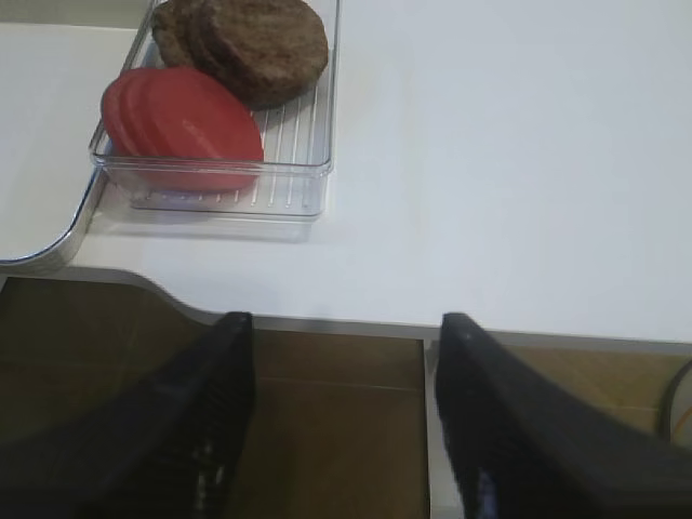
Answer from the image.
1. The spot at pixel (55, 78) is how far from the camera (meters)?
About 0.397 meters
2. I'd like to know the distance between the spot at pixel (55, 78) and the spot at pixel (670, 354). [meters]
About 0.455 meters
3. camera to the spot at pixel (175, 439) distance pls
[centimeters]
About 7.0 centimeters
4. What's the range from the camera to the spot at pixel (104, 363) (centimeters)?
About 105.8 centimeters
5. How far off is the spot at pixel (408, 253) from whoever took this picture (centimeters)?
About 32.3 centimeters
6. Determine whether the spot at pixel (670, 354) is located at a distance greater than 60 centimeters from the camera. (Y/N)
N
